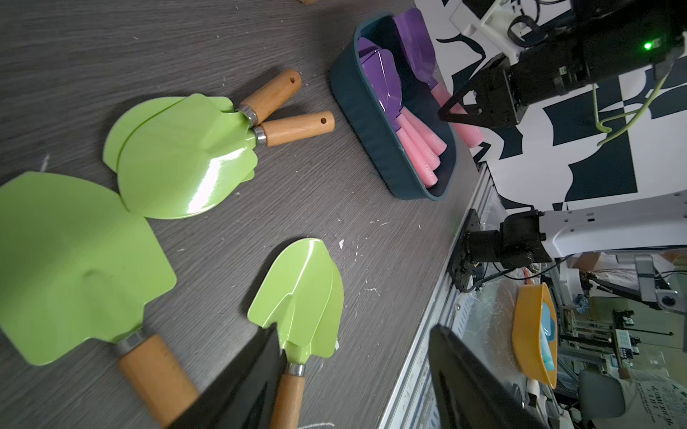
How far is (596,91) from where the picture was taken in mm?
492

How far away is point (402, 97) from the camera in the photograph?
0.407m

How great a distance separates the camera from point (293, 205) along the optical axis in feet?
0.850

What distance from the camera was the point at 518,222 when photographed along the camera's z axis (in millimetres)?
442

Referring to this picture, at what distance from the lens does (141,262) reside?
17.0 centimetres

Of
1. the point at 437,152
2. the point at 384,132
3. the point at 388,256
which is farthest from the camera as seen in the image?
the point at 437,152

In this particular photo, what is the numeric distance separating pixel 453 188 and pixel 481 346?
0.323 meters

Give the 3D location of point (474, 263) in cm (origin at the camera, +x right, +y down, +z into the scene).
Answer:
(27.4, 9.5, 50.1)

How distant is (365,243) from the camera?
12.76 inches

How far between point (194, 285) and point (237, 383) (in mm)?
148

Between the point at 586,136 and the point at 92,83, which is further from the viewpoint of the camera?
the point at 586,136

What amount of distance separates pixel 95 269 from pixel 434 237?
1.425 feet

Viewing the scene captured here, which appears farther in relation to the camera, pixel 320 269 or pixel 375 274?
pixel 375 274

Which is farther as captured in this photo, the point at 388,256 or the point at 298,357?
the point at 388,256

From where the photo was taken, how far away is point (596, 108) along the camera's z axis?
0.493 m

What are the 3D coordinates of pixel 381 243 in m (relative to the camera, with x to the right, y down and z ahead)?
(0.056, 0.039, 0.344)

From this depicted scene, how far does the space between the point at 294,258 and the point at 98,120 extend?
17.5cm

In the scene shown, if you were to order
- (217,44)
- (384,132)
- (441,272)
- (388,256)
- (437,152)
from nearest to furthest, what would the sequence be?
(217,44) → (384,132) → (388,256) → (437,152) → (441,272)

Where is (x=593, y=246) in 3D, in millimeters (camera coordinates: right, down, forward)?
(386, 46, 362)

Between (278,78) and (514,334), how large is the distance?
0.768 m

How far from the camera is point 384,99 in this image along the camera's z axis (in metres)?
0.324

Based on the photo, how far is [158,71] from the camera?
0.192m

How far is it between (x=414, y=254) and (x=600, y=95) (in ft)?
1.757
